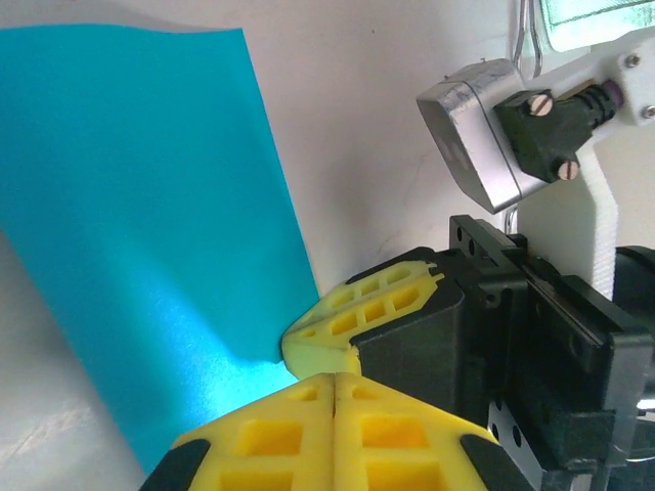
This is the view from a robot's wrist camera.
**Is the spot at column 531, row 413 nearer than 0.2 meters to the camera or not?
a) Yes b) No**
a

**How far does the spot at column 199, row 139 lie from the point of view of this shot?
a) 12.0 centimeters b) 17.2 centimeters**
a

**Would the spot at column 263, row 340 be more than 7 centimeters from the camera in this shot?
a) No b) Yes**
b

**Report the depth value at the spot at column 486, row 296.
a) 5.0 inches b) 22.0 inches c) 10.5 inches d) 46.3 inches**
a

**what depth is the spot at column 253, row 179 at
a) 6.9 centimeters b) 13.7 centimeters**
b

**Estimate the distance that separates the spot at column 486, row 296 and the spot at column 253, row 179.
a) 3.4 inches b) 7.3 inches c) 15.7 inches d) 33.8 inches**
a

